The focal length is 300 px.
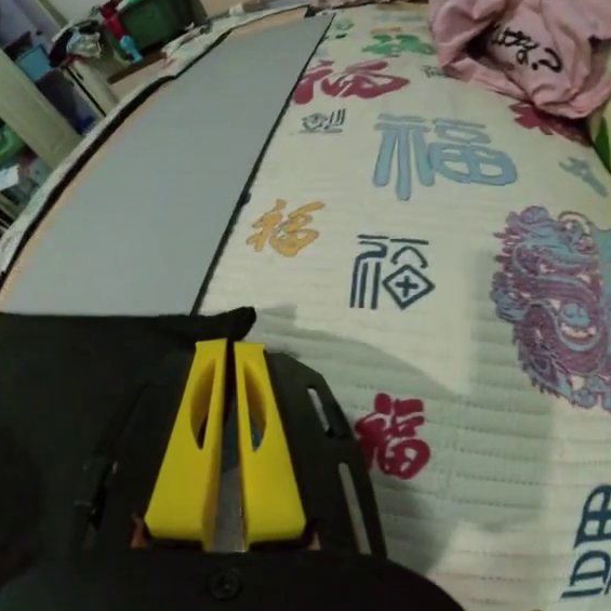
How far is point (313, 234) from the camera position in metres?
0.28

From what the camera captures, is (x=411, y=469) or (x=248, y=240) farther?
(x=248, y=240)

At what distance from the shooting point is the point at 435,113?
1.180 feet

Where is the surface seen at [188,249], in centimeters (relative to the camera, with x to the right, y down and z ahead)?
(-12.1, -6.3, 30.5)

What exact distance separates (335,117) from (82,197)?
1.620 ft

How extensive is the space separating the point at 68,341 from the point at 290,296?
26.3 cm

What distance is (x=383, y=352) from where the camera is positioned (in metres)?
0.21

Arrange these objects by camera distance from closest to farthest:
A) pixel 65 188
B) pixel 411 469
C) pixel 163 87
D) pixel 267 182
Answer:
pixel 411 469 < pixel 267 182 < pixel 65 188 < pixel 163 87

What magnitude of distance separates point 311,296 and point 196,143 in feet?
1.21

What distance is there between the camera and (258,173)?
14.02 inches

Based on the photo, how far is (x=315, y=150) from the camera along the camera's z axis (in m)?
0.36

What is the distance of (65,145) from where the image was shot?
1.99m

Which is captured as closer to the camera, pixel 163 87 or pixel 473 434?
pixel 473 434

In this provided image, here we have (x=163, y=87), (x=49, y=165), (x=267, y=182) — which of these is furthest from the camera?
(x=49, y=165)

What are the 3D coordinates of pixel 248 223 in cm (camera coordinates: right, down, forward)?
(-5.7, -8.7, 31.2)

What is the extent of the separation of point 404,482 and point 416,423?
0.04m

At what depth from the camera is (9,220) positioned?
1.59 metres

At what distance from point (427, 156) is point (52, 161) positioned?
116.60 inches

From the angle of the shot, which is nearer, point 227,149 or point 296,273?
point 296,273

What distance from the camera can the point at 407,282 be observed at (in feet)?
0.77

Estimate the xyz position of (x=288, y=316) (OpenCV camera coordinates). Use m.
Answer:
(-0.014, 0.008, 0.245)

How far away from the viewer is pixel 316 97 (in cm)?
44.5

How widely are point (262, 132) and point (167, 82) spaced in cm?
76.2
